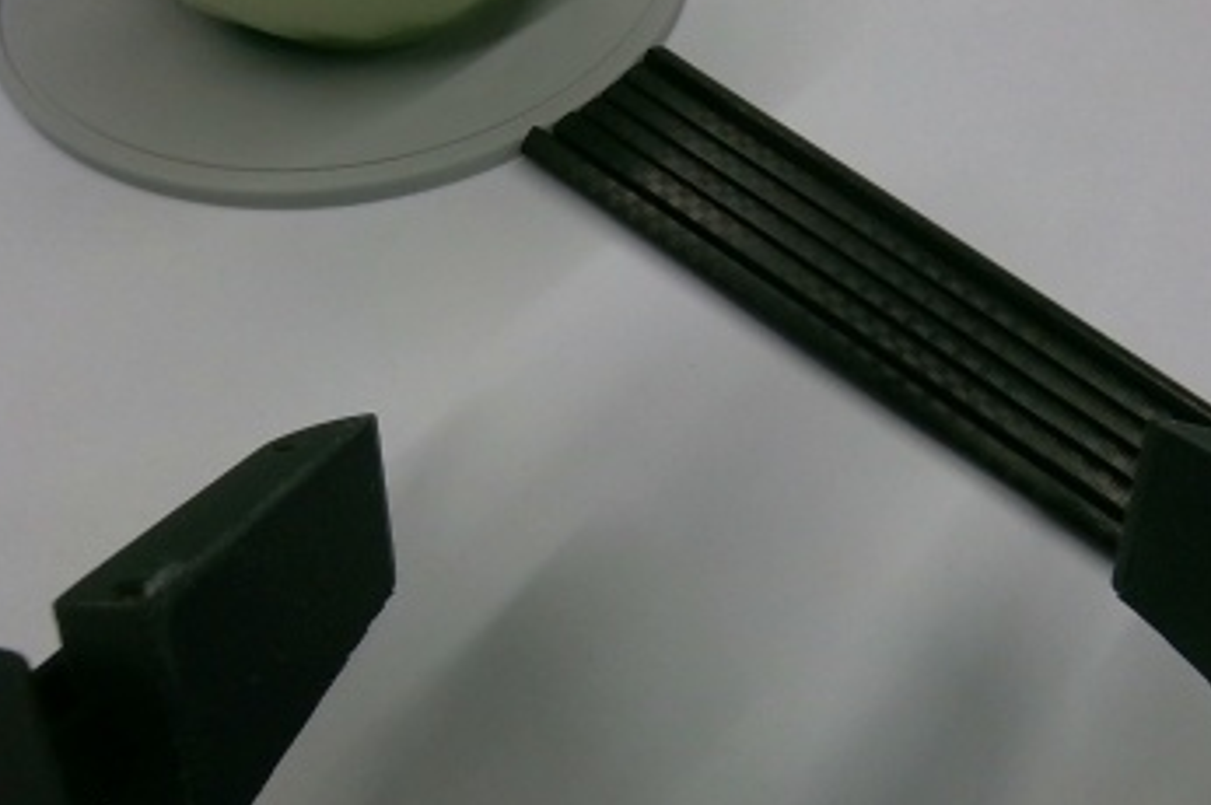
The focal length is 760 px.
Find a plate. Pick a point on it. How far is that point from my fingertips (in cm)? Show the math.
Where the fingertips would meet: pixel (750, 442), depth ≈ 11.4 cm
Plate: pixel (292, 131), depth ≈ 14.9 cm
Ahead = object depth - fingertip depth = 14.9 - 11.4 = 3.5 cm
Right of the fingertips ≈ -8.7 cm
Down from the fingertips ≈ -5.9 cm
Total distance = √(ahead² + right² + down²) = √(3.5² + (-8.7)² + (-5.9)²) = 11.1 cm
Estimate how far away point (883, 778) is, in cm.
10.3
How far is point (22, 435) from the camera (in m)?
0.123
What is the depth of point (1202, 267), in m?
0.144
